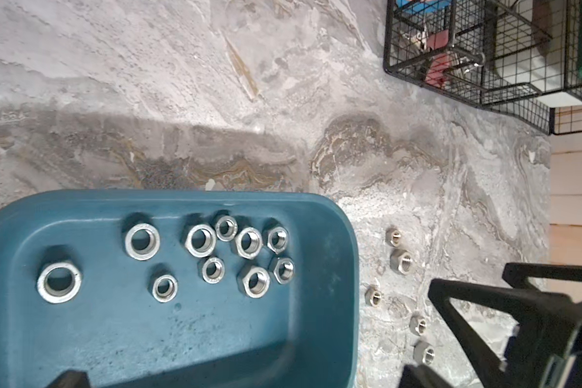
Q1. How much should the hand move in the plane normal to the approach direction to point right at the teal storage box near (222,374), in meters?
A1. Left by 0.018 meters / down by 0.152 meters.

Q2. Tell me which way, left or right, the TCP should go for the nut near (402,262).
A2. Right.

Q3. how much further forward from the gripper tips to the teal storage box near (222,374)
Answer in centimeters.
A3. About 11.1 centimeters.

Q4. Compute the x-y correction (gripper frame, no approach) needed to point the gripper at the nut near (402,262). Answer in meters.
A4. Right by 0.173 meters / down by 0.139 meters.

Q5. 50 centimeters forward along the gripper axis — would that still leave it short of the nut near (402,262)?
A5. No.

